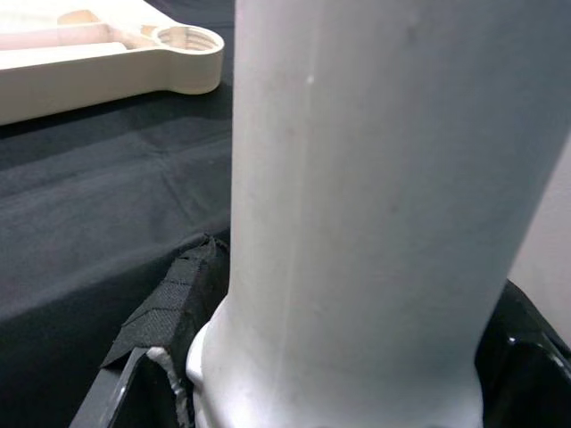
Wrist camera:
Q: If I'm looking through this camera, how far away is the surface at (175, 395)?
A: Around 0.06 m.
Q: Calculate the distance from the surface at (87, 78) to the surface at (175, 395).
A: It's about 0.24 m.
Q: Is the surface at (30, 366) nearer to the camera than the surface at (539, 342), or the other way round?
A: The nearer one is the surface at (539, 342).
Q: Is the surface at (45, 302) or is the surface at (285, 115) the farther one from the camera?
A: The surface at (45, 302), I'd say.
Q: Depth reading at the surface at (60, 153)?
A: The depth is 0.23 m.
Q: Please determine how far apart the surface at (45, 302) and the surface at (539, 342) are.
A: ~0.18 m
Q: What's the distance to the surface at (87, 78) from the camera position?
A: Around 0.24 m.
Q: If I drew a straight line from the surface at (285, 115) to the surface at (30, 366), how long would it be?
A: They're about 0.16 m apart.
